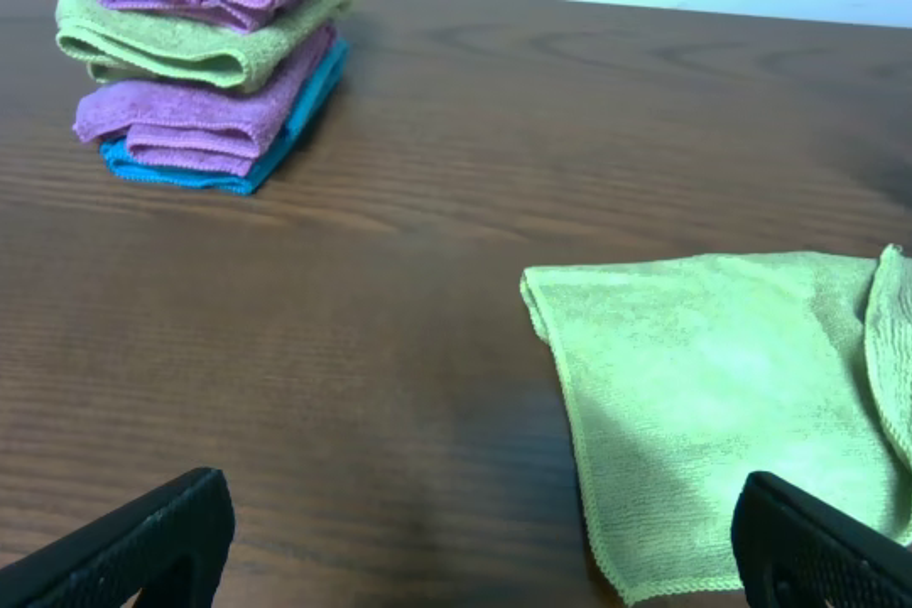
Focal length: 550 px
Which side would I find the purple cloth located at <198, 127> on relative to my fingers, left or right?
Left.
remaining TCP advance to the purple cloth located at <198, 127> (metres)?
0.242 metres.
